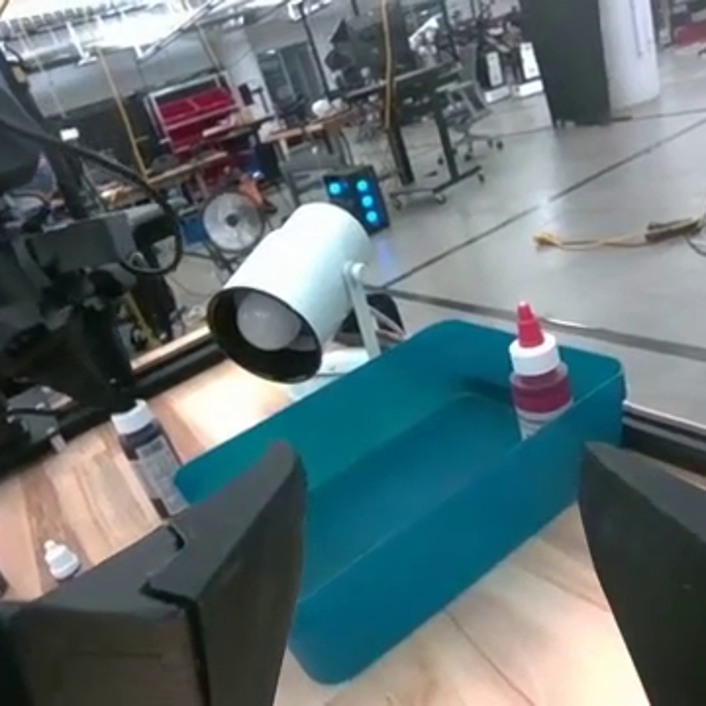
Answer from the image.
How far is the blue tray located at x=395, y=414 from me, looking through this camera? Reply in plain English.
Roughly 51.2 cm from the viewpoint.

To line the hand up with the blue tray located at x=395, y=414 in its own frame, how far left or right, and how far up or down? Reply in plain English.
The in-plane displacement from the gripper axis to the blue tray located at x=395, y=414 amounts to 0.1 cm to the left and 16.7 cm down.

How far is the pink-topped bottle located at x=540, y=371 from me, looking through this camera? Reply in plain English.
Roughly 37.2 cm from the viewpoint.

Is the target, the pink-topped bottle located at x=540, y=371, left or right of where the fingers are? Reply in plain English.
Hmm, right.

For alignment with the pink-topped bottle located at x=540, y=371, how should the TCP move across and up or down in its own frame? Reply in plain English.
Move the gripper 8.1 cm to the right and 8.3 cm down.

